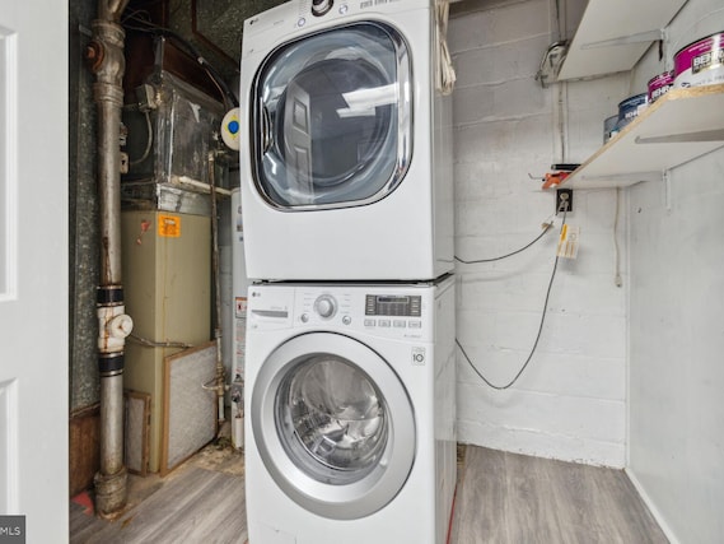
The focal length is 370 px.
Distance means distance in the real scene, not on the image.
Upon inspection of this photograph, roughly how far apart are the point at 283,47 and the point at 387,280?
89 centimetres

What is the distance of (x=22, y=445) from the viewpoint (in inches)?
33.8

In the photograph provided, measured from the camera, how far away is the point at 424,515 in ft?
3.38

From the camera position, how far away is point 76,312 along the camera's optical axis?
1.62 m

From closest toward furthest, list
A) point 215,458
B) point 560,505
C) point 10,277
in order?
point 10,277, point 560,505, point 215,458

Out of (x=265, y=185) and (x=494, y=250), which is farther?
(x=494, y=250)

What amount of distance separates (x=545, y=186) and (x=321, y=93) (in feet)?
3.85

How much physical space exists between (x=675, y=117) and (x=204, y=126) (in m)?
1.98

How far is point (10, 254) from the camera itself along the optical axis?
839 mm

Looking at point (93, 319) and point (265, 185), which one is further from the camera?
point (93, 319)

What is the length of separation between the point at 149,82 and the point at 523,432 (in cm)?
258

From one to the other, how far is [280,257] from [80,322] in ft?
3.70

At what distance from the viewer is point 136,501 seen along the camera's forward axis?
1549 millimetres

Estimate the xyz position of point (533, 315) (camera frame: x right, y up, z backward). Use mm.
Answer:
(864, -219, -1901)

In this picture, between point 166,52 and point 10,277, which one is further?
point 166,52

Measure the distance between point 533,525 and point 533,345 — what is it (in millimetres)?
781

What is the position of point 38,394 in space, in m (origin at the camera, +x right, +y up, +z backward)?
(-0.82, -0.31, -0.89)

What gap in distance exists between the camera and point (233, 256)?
210 cm

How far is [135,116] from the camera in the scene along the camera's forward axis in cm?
183

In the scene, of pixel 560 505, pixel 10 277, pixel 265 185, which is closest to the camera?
pixel 10 277

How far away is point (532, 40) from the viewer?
187 centimetres

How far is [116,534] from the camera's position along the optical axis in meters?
1.37

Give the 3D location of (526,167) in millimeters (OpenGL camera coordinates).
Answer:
(823, 526, -1892)
